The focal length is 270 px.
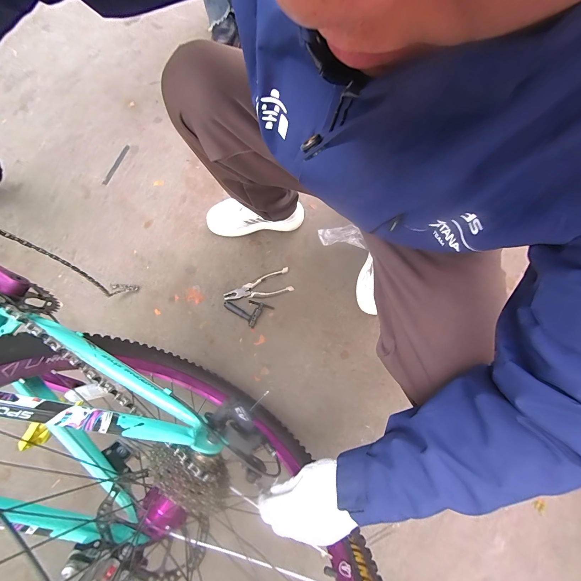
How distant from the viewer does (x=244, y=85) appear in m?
0.35

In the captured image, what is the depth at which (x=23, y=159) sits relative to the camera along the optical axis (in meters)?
0.85

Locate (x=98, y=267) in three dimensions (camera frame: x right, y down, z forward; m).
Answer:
(-0.550, -0.067, 0.781)

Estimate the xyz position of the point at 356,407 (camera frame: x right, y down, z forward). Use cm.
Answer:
(17.1, 30.5, 70.8)

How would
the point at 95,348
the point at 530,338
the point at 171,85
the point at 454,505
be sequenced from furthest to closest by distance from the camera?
the point at 95,348 → the point at 171,85 → the point at 454,505 → the point at 530,338

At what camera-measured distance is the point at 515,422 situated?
24.8cm

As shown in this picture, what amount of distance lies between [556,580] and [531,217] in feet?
3.14

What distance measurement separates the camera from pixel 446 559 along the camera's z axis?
2.096 feet

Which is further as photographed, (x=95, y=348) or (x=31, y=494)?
(x=31, y=494)

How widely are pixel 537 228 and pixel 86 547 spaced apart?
1.732 feet

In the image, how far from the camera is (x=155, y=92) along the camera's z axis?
36.97 inches

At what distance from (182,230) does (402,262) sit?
25.87 inches

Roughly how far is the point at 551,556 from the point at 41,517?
1042mm

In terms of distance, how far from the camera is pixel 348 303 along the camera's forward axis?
2.588ft

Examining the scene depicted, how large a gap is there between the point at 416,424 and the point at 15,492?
907 mm

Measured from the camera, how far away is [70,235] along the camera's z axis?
0.80 meters

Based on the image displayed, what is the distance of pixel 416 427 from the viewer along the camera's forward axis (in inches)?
12.29

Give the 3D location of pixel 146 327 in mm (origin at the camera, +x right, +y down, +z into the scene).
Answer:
(-397, 102, 752)

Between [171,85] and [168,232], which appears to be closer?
[171,85]

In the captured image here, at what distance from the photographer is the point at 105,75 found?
3.022ft

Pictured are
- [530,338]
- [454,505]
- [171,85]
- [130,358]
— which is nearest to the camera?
[530,338]

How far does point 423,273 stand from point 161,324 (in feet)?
2.20

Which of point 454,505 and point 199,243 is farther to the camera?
point 199,243
